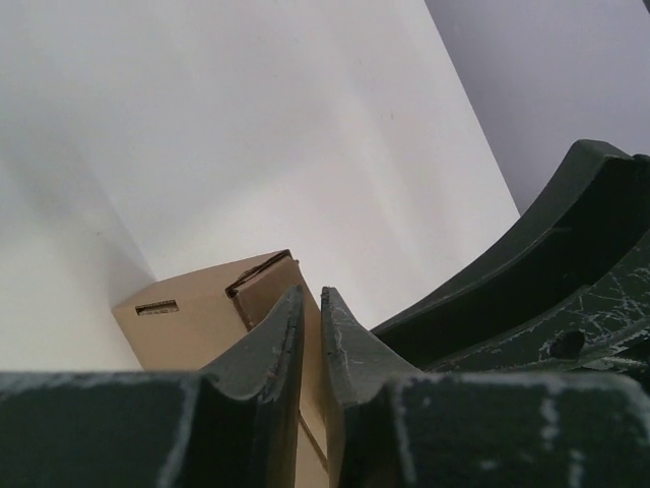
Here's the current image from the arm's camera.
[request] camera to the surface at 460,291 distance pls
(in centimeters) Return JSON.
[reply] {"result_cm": 15.3}
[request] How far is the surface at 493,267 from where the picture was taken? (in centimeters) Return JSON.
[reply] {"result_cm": 15.1}
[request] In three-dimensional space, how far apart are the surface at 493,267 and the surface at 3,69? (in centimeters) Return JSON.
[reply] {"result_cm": 25.2}
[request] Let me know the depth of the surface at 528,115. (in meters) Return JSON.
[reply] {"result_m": 0.581}
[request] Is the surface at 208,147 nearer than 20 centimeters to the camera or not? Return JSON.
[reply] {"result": false}
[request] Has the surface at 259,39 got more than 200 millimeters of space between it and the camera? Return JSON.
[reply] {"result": true}
